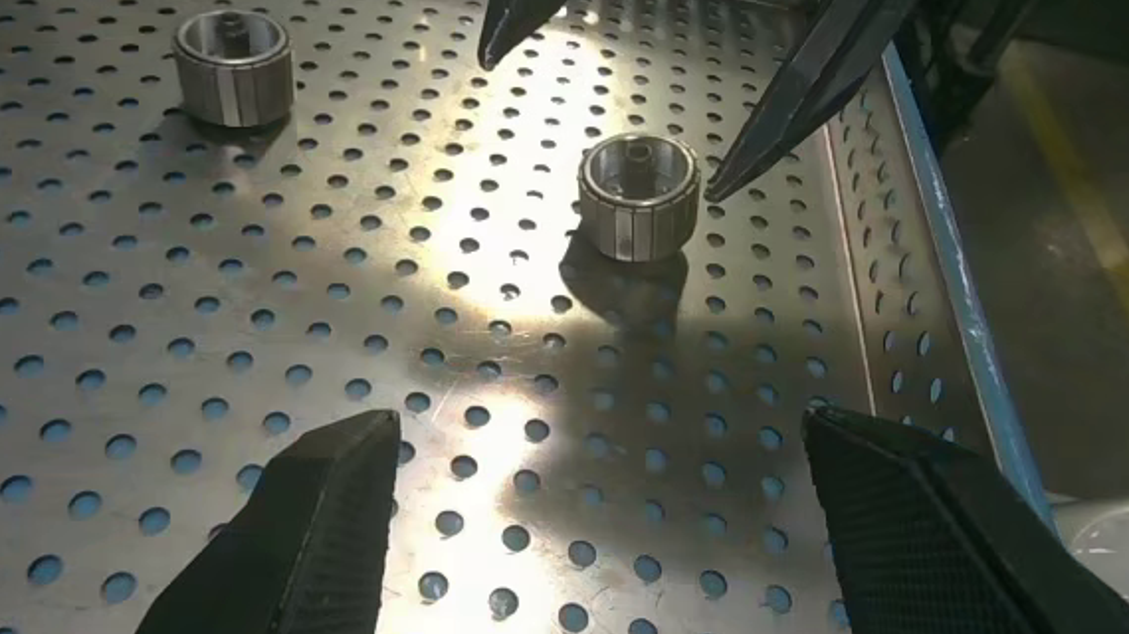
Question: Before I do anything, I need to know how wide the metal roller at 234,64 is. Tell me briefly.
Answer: 3.4 centimeters

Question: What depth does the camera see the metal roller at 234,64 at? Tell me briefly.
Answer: The depth is 22.9 centimeters.

